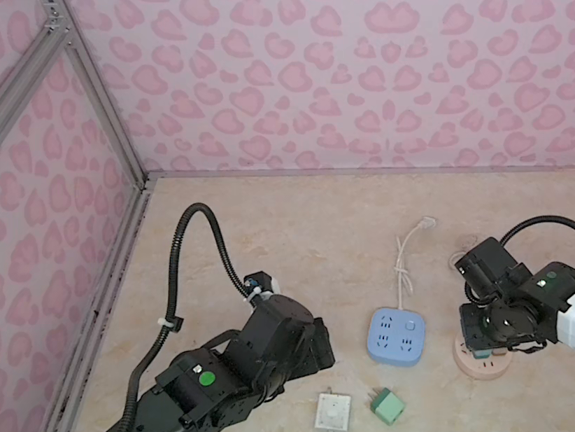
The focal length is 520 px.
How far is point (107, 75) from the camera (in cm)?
106.0
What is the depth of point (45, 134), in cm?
93.7
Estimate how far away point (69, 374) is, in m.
0.974
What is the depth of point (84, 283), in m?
1.059
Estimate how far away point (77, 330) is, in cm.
102.9
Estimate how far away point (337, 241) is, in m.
1.108
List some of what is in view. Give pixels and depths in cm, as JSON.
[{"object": "white charger plug", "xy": [331, 409], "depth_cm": 85.3}, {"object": "blue square power strip", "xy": [398, 336], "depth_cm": 93.5}]
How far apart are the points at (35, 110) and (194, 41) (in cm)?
30.7
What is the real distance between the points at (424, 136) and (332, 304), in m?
0.446
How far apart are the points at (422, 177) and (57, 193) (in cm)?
75.3
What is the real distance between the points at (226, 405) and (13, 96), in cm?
60.9
